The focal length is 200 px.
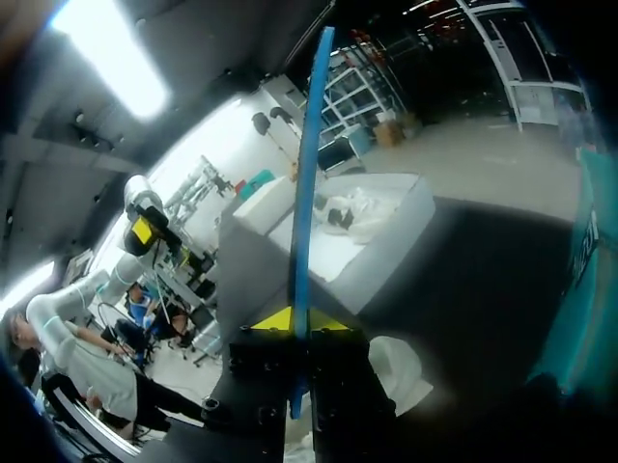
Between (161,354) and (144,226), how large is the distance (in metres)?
4.135

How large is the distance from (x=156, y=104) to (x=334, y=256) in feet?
13.813

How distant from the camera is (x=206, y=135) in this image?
3.698 meters

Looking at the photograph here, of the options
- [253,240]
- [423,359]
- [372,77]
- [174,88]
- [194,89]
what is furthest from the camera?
[194,89]

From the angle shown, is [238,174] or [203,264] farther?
[238,174]

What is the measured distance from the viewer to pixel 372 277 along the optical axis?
333 mm

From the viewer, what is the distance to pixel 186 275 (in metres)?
3.613

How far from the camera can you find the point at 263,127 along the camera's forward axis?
398.8cm

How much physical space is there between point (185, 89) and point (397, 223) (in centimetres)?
451.8

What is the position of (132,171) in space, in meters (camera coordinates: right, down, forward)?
(-3.748, -1.357, 3.186)

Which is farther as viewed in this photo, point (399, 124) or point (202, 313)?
point (399, 124)

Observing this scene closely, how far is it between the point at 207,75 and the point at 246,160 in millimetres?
2184

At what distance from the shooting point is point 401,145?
262.7cm

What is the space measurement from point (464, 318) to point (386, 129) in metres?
3.047

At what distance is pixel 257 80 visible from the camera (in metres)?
3.751

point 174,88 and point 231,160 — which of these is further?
point 231,160

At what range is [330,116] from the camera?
406.0cm

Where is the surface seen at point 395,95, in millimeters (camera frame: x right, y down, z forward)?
(1429, -2123, 2376)

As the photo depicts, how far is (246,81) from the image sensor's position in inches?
144.39

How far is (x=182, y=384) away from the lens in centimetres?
166.3

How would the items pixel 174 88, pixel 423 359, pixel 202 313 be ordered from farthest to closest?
pixel 174 88, pixel 202 313, pixel 423 359

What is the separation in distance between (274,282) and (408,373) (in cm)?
50.6

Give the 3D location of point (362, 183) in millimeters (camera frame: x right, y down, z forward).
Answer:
(157, -128, 509)
